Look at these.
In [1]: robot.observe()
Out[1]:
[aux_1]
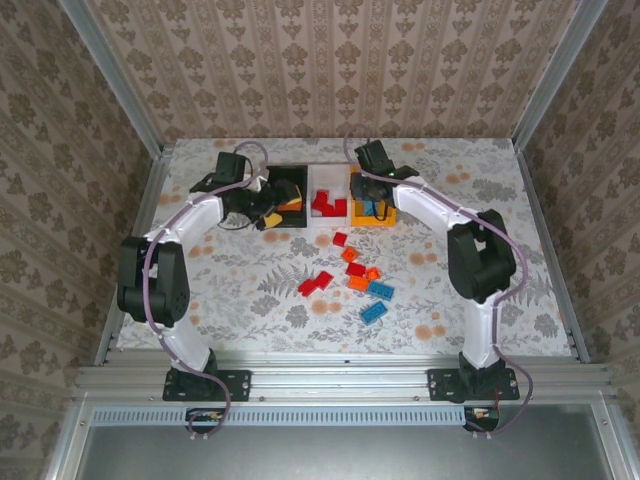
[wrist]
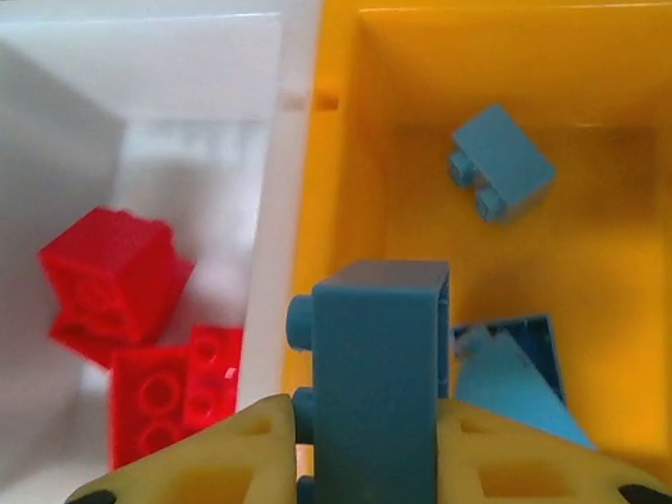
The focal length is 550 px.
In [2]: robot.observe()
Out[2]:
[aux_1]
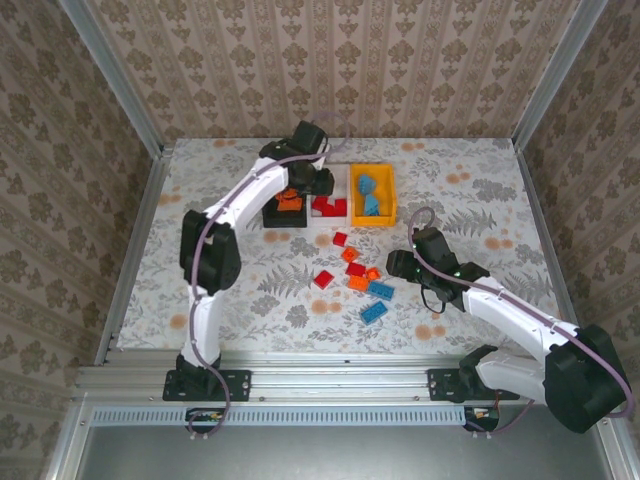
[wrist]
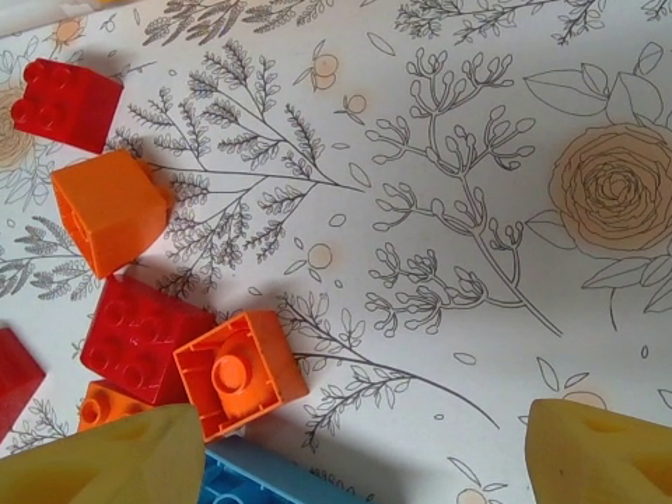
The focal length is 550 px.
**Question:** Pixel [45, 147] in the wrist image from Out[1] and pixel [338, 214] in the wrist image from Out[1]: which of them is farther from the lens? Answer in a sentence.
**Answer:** Pixel [45, 147] in the wrist image from Out[1] lies farther out.

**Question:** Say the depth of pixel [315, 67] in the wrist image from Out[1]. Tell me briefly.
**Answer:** Estimated at 0.144 m.

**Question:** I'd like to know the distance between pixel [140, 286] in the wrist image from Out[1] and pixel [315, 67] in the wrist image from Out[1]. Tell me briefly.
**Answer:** Straight line: 0.096 m.

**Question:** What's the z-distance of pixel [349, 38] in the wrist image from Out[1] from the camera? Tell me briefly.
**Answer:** Depth: 0.141 m.

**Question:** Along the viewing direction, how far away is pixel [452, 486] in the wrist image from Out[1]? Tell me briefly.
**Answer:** Maybe 0.068 m.

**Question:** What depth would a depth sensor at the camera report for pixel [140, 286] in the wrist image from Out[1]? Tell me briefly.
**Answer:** Depth: 0.187 m.

